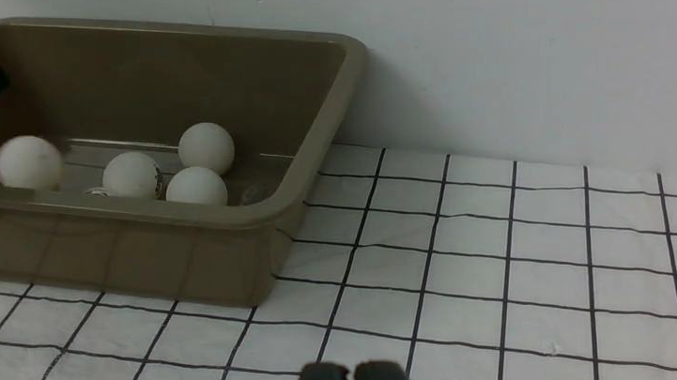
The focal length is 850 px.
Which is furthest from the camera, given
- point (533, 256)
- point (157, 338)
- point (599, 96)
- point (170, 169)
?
point (170, 169)

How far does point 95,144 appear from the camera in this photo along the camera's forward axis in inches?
25.96

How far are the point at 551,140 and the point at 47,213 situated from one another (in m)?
0.347

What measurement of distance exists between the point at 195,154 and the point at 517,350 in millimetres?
261

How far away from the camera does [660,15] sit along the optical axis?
1.776ft

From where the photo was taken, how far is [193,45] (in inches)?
23.89

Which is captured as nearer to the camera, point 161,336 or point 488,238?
point 161,336

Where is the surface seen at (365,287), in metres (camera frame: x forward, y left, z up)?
(0.512, -0.016, -0.059)

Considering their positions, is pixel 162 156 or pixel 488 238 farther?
pixel 162 156

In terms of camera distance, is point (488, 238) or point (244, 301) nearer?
point (244, 301)

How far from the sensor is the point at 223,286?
48.4 centimetres

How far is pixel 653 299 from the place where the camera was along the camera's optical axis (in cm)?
49.4

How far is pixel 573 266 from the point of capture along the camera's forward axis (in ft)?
1.713

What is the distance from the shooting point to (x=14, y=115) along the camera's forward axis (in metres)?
0.653

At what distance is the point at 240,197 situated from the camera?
593 mm

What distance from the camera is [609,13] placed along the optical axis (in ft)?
1.799

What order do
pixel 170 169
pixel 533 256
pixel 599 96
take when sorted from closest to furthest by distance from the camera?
pixel 533 256 → pixel 599 96 → pixel 170 169

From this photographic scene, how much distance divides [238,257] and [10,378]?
0.141 m

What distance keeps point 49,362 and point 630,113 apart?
15.91 inches

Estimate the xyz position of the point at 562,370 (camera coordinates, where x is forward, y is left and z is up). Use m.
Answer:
(0.450, -0.118, -0.095)

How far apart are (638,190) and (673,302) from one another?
0.117 metres

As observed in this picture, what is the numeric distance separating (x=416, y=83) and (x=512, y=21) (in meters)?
0.081

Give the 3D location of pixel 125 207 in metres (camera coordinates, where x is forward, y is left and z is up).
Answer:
(0.434, 0.109, -0.009)
